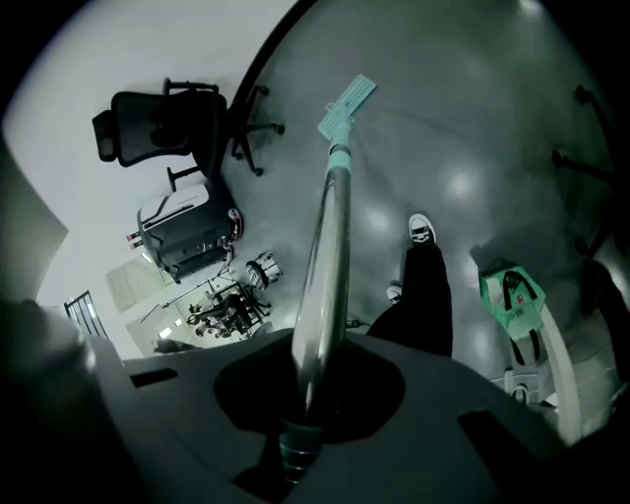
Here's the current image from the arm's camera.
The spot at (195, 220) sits 1.28 m from the camera.
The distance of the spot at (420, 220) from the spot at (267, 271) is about 1.40 m.
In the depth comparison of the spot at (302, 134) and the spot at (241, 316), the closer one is the spot at (302, 134).
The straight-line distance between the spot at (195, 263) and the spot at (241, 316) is 1.07 m.
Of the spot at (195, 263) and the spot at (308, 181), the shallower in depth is the spot at (308, 181).
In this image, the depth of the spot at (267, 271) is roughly 1.51 m.
